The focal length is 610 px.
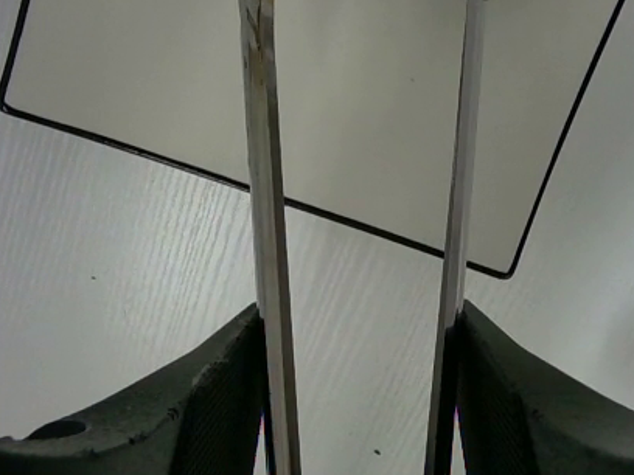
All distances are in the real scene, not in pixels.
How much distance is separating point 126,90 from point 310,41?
0.254ft

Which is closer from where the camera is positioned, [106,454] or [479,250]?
[106,454]

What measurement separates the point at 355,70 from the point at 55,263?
157mm

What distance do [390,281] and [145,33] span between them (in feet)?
0.483

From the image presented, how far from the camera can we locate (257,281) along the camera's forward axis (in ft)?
0.905

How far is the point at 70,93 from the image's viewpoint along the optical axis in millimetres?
254

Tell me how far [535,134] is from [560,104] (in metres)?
0.016

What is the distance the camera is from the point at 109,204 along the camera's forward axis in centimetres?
27.1

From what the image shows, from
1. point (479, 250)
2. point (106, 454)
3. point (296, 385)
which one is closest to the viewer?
point (106, 454)

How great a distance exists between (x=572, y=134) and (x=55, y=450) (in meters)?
0.247

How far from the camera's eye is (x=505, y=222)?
0.264m

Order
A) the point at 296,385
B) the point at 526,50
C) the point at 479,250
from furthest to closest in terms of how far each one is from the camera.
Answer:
the point at 296,385 → the point at 479,250 → the point at 526,50

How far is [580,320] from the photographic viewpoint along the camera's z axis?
0.280m

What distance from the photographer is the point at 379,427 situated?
0.297 meters

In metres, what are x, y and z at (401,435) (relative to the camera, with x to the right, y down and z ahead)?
(0.042, 0.098, 0.298)

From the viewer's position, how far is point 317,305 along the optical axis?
0.922 ft

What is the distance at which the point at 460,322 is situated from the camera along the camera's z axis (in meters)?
0.129

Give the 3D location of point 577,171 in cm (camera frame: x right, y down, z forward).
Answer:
(11.5, -2.9, 26.1)

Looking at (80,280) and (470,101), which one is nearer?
(470,101)

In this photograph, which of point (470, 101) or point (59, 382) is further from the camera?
point (59, 382)

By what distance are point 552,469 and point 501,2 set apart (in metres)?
0.218

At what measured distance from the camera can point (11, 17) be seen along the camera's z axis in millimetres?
250

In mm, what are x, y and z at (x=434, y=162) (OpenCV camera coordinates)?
(50, -32, 258)
